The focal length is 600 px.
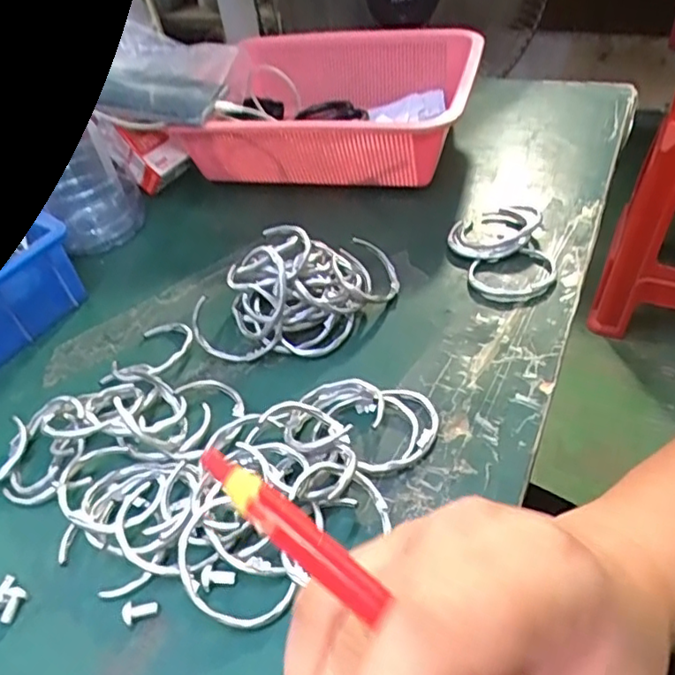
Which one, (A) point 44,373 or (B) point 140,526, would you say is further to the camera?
(A) point 44,373

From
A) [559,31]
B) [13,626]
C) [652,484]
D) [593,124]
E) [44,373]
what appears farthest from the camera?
[559,31]

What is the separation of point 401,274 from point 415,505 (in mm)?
201

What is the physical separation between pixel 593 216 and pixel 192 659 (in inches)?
17.30

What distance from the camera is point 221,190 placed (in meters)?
0.622

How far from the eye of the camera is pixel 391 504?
0.347 m

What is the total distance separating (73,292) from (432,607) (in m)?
0.464

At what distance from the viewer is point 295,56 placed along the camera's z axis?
26.03 inches

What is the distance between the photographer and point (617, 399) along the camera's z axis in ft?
4.194

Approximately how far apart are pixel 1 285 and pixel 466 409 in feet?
1.156

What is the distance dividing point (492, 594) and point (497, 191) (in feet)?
1.590

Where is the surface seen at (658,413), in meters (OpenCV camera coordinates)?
(0.675, 0.159, 1.271)

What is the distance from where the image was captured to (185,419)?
0.412 meters

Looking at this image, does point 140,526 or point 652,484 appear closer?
point 652,484

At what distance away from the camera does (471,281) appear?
1.525 feet

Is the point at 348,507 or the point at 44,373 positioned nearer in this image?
the point at 348,507

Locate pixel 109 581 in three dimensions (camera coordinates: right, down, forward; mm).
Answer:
(-126, 135, 334)

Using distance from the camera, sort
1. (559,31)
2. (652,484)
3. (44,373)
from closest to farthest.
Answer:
(652,484)
(44,373)
(559,31)

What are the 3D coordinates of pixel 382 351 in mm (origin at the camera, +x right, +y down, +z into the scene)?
(32, 10, 432)

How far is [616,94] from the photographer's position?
2.021 feet

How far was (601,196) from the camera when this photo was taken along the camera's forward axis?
527 millimetres

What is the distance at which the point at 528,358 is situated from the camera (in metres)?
0.409

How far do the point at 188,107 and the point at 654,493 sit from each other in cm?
48.0
